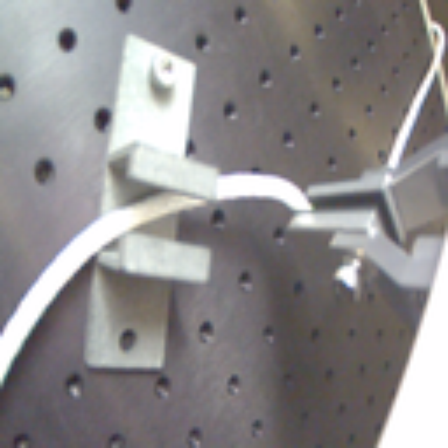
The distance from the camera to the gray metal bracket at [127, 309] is 4.9 inches.
